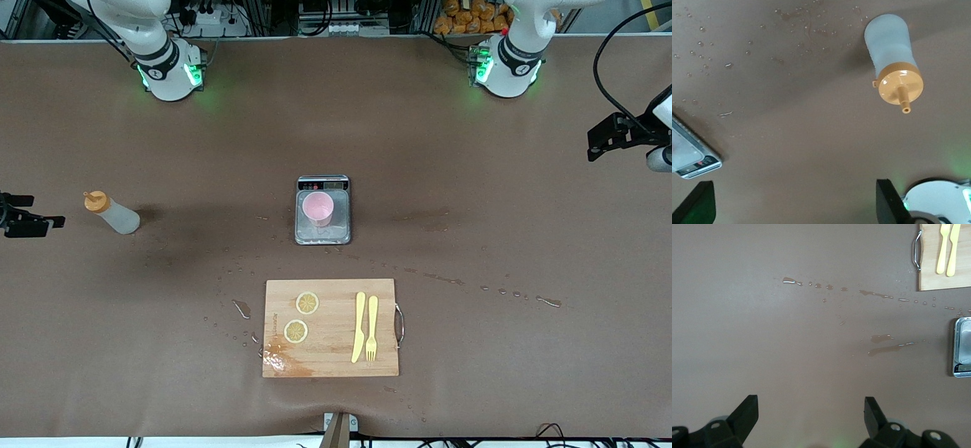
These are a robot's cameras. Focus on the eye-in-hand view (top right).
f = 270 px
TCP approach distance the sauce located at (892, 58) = 18.8 cm
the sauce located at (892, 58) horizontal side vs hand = right
